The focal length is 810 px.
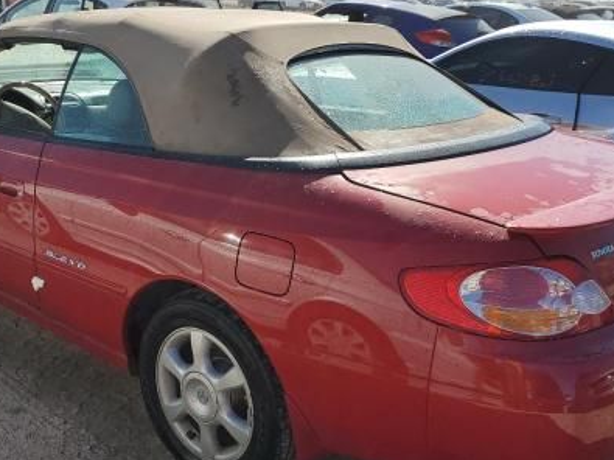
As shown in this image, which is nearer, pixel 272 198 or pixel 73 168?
pixel 272 198

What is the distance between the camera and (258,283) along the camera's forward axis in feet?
7.62

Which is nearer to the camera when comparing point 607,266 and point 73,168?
point 607,266

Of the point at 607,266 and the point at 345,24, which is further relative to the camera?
the point at 345,24

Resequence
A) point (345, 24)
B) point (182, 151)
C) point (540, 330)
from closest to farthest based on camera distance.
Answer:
1. point (540, 330)
2. point (182, 151)
3. point (345, 24)

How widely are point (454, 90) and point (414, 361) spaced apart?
1556 millimetres

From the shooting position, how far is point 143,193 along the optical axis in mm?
2654

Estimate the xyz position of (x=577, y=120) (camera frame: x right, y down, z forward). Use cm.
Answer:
(167, -68, 514)

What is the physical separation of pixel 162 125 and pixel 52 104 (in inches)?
51.0

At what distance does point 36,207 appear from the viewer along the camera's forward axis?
3.03 meters

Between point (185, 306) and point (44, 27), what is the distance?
4.77ft

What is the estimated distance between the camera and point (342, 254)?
215cm

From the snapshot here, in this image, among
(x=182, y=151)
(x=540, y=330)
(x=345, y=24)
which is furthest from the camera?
(x=345, y=24)

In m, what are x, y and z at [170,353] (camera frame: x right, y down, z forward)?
(-0.46, 0.42, 2.72)

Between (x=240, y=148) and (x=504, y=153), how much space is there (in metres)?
0.88

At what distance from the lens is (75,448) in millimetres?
2917

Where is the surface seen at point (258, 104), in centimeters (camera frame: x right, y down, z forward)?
(-15, -39, 259)

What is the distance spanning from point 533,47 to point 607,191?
3.41 meters

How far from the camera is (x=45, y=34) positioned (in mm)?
3250

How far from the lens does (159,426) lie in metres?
2.84

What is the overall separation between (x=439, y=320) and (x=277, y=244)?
0.51 metres

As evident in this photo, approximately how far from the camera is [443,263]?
2.05 metres

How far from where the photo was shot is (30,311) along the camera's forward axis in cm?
329
